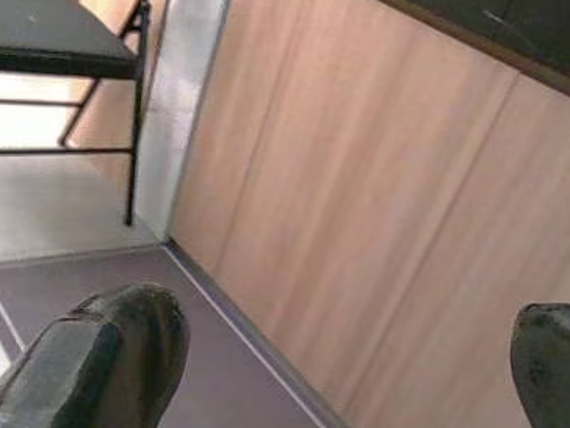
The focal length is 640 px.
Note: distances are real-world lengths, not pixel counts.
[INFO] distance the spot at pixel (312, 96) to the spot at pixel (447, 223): 36.2 centimeters
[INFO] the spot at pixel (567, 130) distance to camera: 87.2 centimeters
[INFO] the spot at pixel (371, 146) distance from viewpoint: 109.8 centimeters
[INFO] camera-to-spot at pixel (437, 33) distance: 99.4 centimeters
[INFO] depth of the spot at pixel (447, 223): 100.2 centimeters
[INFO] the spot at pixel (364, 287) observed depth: 113.4 centimeters
